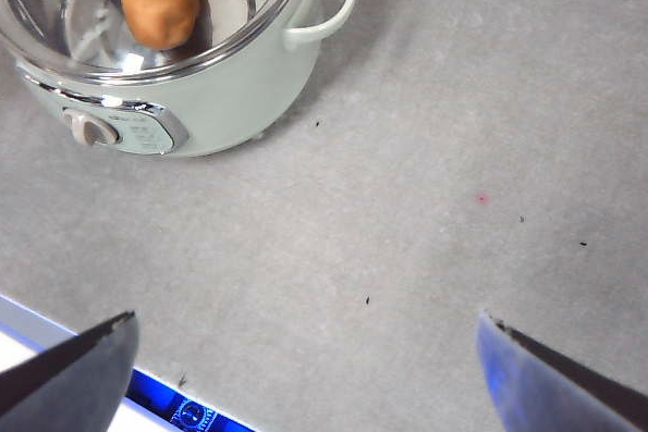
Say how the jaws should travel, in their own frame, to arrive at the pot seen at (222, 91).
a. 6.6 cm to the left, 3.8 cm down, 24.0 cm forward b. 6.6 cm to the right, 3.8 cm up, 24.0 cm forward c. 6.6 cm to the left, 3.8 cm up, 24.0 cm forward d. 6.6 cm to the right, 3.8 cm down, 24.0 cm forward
c

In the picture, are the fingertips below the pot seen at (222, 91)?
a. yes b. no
a

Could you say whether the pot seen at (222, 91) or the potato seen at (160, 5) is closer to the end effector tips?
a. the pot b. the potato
a

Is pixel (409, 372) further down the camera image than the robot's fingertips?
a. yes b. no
a

